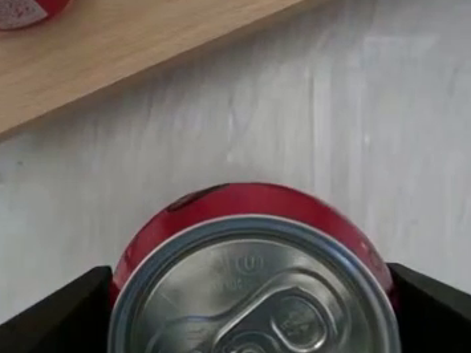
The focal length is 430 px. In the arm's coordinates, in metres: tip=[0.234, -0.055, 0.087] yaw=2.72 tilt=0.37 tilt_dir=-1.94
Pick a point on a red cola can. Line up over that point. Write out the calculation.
Red cola can: pixel (254, 341)
Spot straight below the gripper: (246, 292)
Gap right in the picture: about -0.001 m
Gap up in the picture: about -0.006 m
Picture right, in the arm's axes = (cos(yaw), sin(yaw)) = (cos(2.72), sin(2.72)) = (-0.912, 0.409)
Picture up, in the arm's axes = (-sin(yaw), cos(yaw)) = (-0.409, -0.912)
Move = gap right * picture right + gap up * picture up = -0.001 * (-0.912, 0.409) + (-0.006) * (-0.409, -0.912) = (0.003, 0.005) m
Target = tip + move = (0.234, -0.055) + (0.003, 0.005) = (0.237, -0.050) m
Distance to move = sqrt(0.003^2 + 0.005^2) = 0.006 m
Lined up to begin with (within 0.02 m)? 0.006 < 0.02, so yes
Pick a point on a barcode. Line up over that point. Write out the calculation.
Barcode: pixel (9, 8)
Spot straight below the gripper: (246, 292)
Gap right in the picture: about -0.068 m
Gap up in the picture: about 0.080 m
Picture right, in the arm's axes = (cos(yaw), sin(yaw)) = (cos(2.72), sin(2.72)) = (-0.912, 0.409)
Picture up, in the arm's axes = (-sin(yaw), cos(yaw)) = (-0.409, -0.912)
Move = gap right * picture right + gap up * picture up = -0.068 * (-0.912, 0.409) + 0.080 * (-0.409, -0.912) = (0.029, -0.101) m
Target = tip + move = (0.234, -0.055) + (0.029, -0.101) = (0.263, -0.156) m
Distance to move = sqrt(0.029^2 + (-0.101)^2) = 0.105 m
Lined up to begin with (within 0.02 m)? 0.105 >= 0.02, so no
